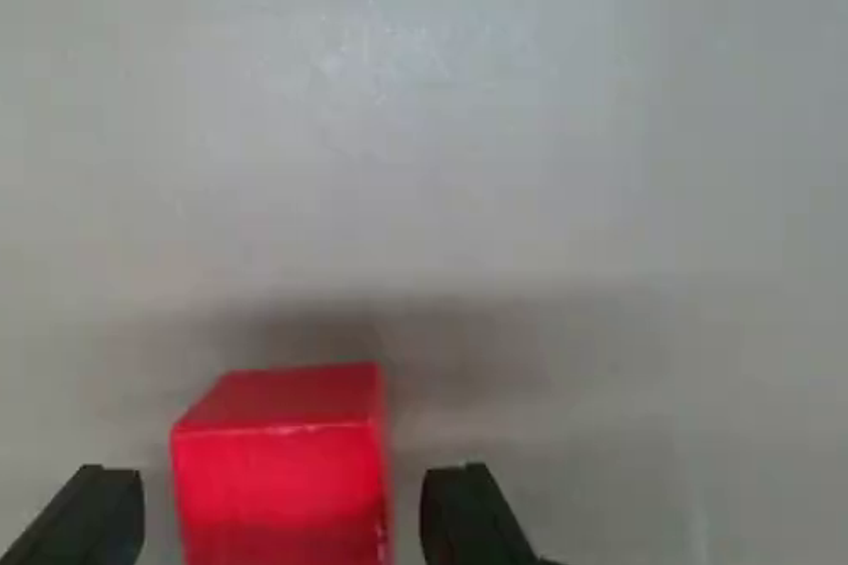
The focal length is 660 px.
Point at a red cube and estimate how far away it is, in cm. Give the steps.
Location: (280, 477)
Endpoints: (177, 497), (387, 486)
Apparent size = √((387 - 177)² + (497 - 486)²) = 210 px
Actual size ≈ 4.5 cm
Distance = focal length · actual size / apparent size = 660 · 4.5 / 210 = 14.1 cm
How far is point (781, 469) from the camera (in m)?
0.186
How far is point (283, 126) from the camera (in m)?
0.188
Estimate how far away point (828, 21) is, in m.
0.171
